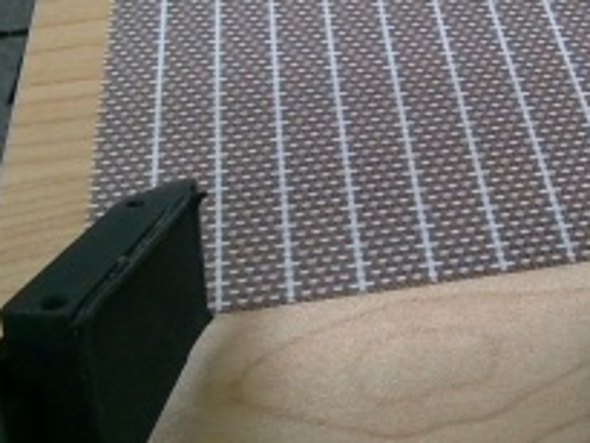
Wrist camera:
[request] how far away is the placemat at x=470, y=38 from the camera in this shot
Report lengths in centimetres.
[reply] 13.5 cm.
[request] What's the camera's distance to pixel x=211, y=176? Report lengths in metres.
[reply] 0.128 m.
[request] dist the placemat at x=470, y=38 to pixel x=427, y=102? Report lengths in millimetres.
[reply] 21 mm.
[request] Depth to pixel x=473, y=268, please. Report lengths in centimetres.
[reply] 11.1 cm.
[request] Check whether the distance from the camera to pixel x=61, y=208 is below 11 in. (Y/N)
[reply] Y.
